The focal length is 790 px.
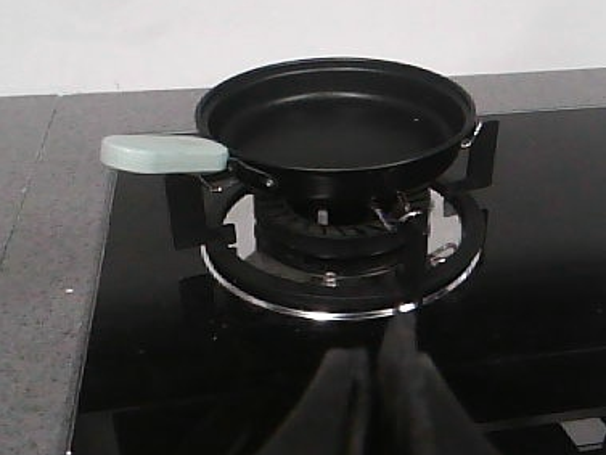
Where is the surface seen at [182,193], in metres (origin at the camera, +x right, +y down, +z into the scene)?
(-0.067, -0.019, 0.453)

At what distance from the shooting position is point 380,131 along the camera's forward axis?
0.500m

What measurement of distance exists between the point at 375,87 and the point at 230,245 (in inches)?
5.75

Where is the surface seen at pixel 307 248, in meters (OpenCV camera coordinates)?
(0.003, 0.012, 0.449)

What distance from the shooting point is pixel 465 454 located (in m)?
0.085

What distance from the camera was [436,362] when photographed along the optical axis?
1.324 feet

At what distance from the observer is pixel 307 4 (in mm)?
696

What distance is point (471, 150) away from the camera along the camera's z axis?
514 millimetres

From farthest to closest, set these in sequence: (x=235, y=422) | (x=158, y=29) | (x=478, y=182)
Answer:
(x=158, y=29) > (x=478, y=182) > (x=235, y=422)

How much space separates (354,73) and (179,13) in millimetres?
228

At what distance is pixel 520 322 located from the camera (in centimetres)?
42.7

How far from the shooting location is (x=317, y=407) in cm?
9.9

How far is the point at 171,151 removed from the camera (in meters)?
0.365

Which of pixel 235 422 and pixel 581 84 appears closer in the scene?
pixel 235 422

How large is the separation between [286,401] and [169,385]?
0.060 m

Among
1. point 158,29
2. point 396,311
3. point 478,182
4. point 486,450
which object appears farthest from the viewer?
point 158,29

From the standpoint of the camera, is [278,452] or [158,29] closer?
[278,452]

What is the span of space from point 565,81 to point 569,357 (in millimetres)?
404

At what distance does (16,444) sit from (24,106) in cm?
38.8

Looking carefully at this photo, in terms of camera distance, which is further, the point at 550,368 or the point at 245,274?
the point at 245,274

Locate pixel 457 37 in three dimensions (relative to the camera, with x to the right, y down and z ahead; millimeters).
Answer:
(144, -177, 727)

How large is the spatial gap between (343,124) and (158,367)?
0.644ft

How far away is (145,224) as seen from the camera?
1.737 feet
